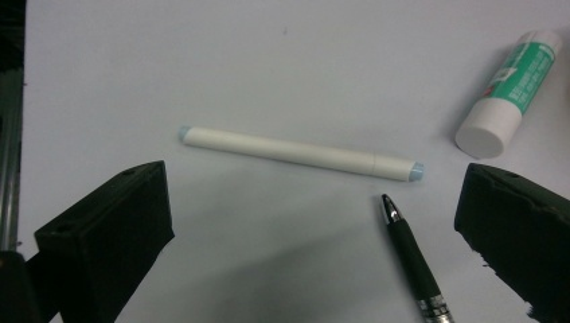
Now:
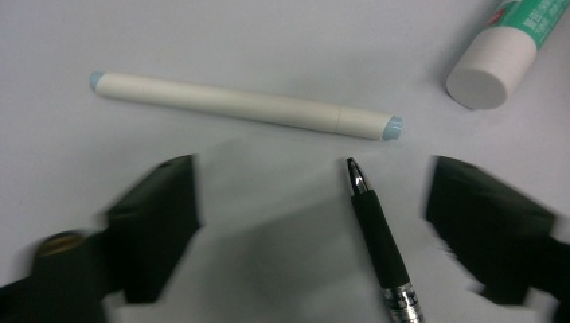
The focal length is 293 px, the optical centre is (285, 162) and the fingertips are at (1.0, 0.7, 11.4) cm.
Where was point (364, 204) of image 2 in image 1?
[398, 229]
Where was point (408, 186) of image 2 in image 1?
[431, 218]
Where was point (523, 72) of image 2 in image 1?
[514, 130]
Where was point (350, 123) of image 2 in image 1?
[383, 167]
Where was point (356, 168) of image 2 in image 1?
[390, 202]
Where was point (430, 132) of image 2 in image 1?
[446, 176]
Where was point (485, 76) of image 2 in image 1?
[485, 132]
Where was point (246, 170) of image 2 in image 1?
[300, 203]
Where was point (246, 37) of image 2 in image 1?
[297, 102]
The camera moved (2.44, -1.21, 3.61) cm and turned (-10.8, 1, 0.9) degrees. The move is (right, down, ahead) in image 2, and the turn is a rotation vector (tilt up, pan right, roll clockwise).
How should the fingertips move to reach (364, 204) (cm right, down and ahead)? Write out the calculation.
In image 1: (398, 229)
Lens distortion: small
Without the rotation = (398, 229) rotated by (10.8, -1, -0.9) degrees = (390, 171)
Disparity in y = 171 − 204 = -33 px
Pixels from centre = 171 − 162 = 9 px
Depth = (focal length × move down − pixels from centre × move ahead) ÷ disparity = (293 × (-1.21) − 9 × 3.61) ÷ (-33) = (-354.53 − 32.49) ÷ (-33) = -387.02 ÷ (-33) = 11.7 cm
Right of the camera = (x − centre x) × depth ÷ focal length = (364 − 285) × 11.7 ÷ 293 = 3.2 cm
Down from the camera = (y − centre y) × depth ÷ focal length = (204 − 162) × 11.7 ÷ 293 = 1.7 cm
From the fingertips = (right, down, depth) − fingertips = (3.2, 1.7, 11.7) − (1.0, 0.7, 11.4) = (2.2, 1.0, 0.3) cm
If I closed now, would that point be between the fingertips? maybe
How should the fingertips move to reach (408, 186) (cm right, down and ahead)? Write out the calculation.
In image 1: (431, 218)
Lens distortion: small
Without the rotation = (431, 218) rotated by (10.8, -1, -0.9) degrees = (423, 160)
Disparity in y = 160 − 186 = -26 px
Pixels from centre = 160 − 162 = -2 px
Depth = (focal length × move down − pixels from centre × move ahead) ÷ disparity = (293 × (-1.21) − (-2) × 3.61) ÷ (-26) = (-354.53 − (-7.22)) ÷ (-26) = -347.31 ÷ (-26) = 13.4 cm
Right of the camera = (x − centre x) × depth ÷ focal length = (408 − 285) × 13.4 ÷ 293 = 5.6 cm
Down from the camera = (y − centre y) × depth ÷ focal length = (186 − 162) × 13.4 ÷ 293 = 1.1 cm
From the fingertips = (right, down, depth) − fingertips = (5.6, 1.1, 13.4) − (1.0, 0.7, 11.4) = (4.6, 0.4, 2.0) cm
If I closed now, would that point be between the fingertips? no
